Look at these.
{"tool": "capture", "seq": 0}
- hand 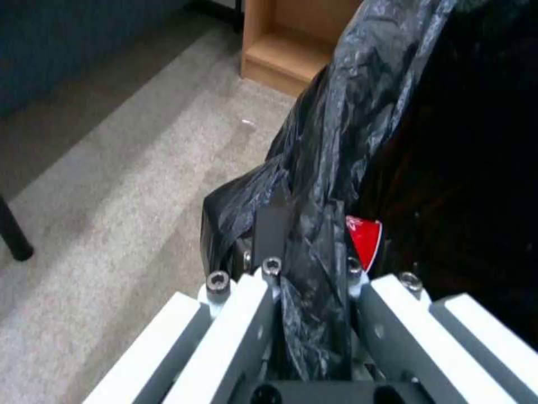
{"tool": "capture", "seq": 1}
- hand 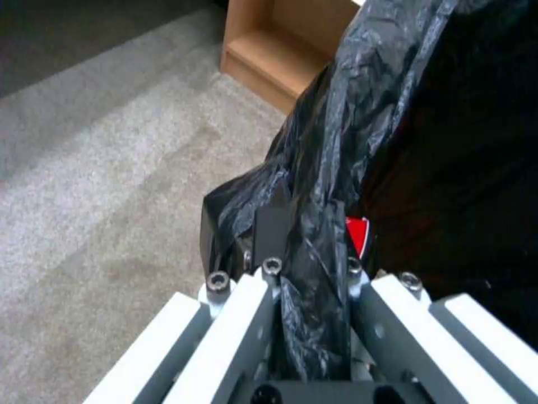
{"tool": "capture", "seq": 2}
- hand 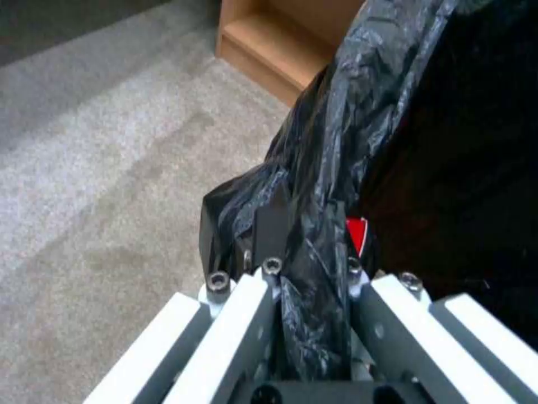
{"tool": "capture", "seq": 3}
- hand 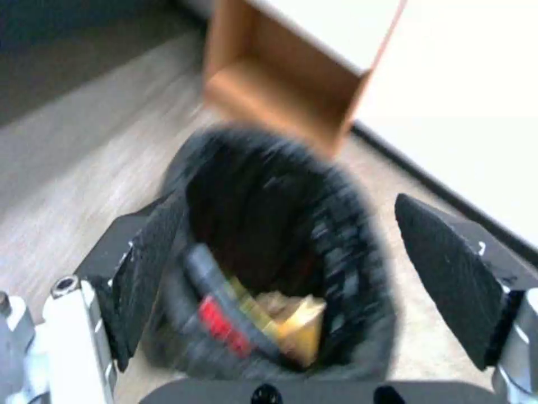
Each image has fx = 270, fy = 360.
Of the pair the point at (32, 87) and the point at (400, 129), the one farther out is the point at (400, 129).
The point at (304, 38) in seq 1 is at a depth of 38.5 inches.
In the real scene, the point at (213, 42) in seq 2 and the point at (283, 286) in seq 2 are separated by 32.9 inches, point to point.
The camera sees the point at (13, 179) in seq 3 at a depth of 19.5 inches.
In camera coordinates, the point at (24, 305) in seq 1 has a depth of 14.4 inches.
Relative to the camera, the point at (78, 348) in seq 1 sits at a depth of 14.1 inches.
